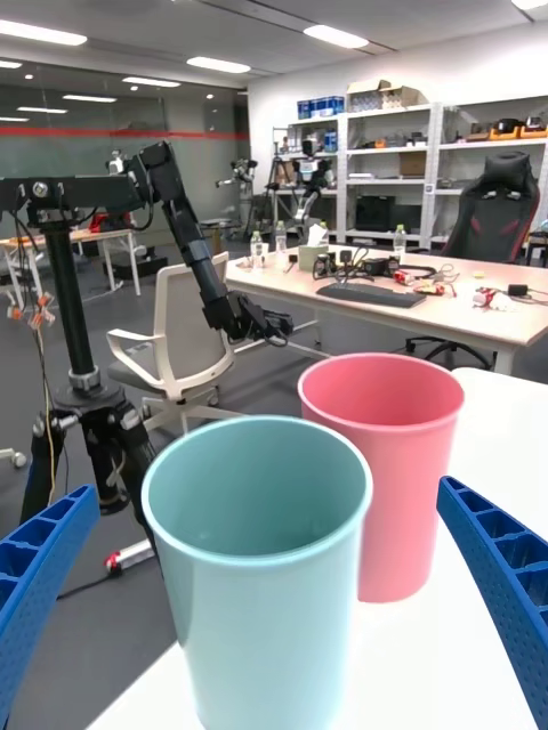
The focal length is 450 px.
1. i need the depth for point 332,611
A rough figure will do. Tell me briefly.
Around 0.3m.
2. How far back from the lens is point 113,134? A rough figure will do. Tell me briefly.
About 6.8m from the camera.
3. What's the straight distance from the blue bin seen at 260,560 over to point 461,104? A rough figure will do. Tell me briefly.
Somewhere around 7.2m.
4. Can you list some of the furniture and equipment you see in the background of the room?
Office chairs, a desk, a keyboard, shelves, and a black robot arm on a stand.
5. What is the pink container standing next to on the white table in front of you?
It is standing next to a light blue container.
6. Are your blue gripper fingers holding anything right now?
No, the blue fingers are open and not holding anything.
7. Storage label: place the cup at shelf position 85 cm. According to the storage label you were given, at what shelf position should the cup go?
85 cm
